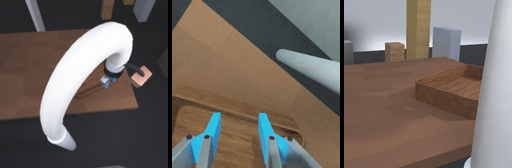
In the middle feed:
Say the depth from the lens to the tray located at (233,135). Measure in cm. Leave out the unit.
33.2

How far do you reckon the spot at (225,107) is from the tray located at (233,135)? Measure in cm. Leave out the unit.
10.2

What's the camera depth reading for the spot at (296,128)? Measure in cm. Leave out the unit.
28.9

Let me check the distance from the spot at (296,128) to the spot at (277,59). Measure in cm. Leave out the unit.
85.1

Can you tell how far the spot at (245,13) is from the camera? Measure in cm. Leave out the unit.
96.8

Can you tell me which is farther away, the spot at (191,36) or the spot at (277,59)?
spot at (277,59)

